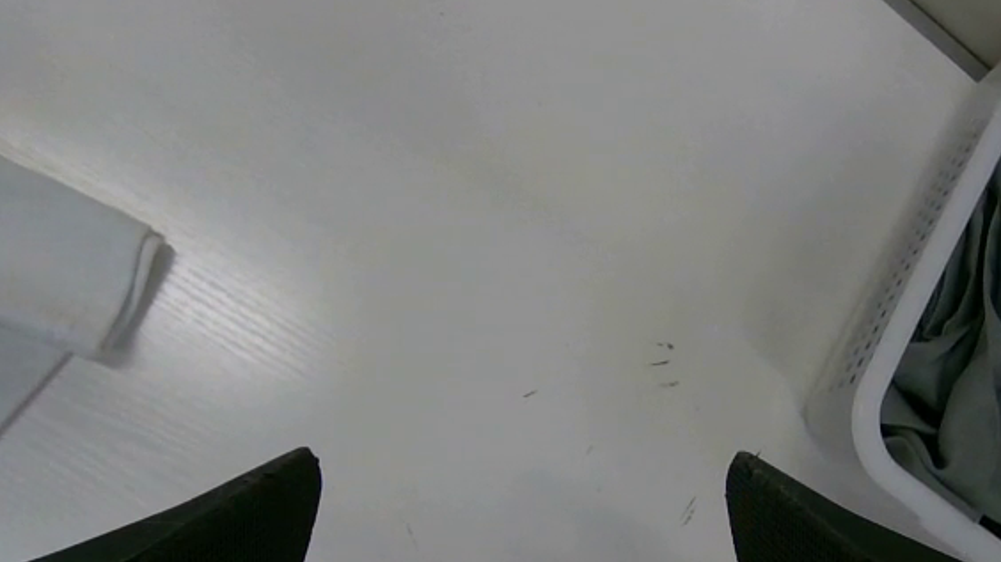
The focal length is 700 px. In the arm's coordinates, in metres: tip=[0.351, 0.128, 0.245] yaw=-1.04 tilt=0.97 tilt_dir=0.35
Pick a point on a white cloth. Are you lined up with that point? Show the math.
White cloth: at (57, 265)
Where the gripper would land if lowered vertically: (433, 445)
Gap right in the picture ≈ -0.182 m
Gap up in the picture ≈ 0.086 m
Picture right, in the arm's axes = (cos(yaw), sin(yaw)) = (cos(-1.04), sin(-1.04)) = (0.506, -0.862)
Picture up, in the arm's axes = (-sin(yaw), cos(yaw)) = (0.862, 0.506)
Move = gap right · picture right + gap up · picture up = -0.182 · (0.506, -0.862) + 0.086 · (0.862, 0.506) = (-0.018, 0.200) m
Goal = tip + move = (0.351, 0.128) + (-0.018, 0.200) = (0.333, 0.328) m
Length of the move = √((-0.018)² + 0.200²) = 0.201 m
Lined up (within 0.02 m)? 0.201 ≥ 0.02, so no
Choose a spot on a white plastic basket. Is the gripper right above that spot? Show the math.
White plastic basket: at (842, 415)
Where the gripper would land if lowered vertically: (433, 445)
Gap right in the picture ≈ 0.203 m
Gap up in the picture ≈ 0.016 m
Picture right, in the arm's axes = (cos(yaw), sin(yaw)) = (cos(-1.04), sin(-1.04)) = (0.506, -0.862)
Picture up, in the arm's axes = (-sin(yaw), cos(yaw)) = (0.862, 0.506)
Move = gap right · picture right + gap up · picture up = 0.203 · (0.506, -0.862) + 0.016 · (0.862, 0.506) = (0.117, -0.167) m
Goal = tip + move = (0.351, 0.128) + (0.117, -0.167) = (0.468, -0.039) m
Length of the move = √(0.117² + (-0.167)²) = 0.204 m
Lined up (within 0.02 m)? 0.204 ≥ 0.02, so no
